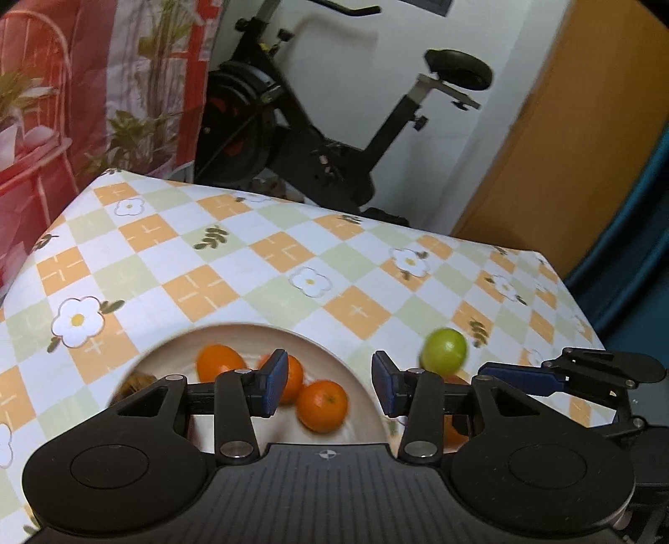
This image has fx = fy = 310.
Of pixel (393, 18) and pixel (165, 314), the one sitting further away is pixel (393, 18).
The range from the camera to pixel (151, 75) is 60 centimeters.
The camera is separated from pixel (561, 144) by 46 centimeters.
